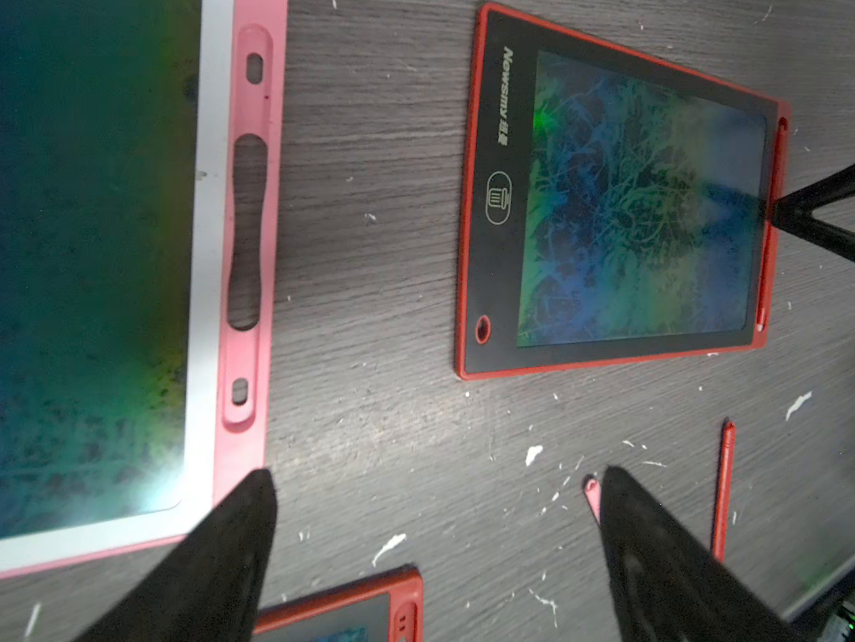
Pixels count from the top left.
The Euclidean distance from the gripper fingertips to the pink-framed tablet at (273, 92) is 12.0 cm.
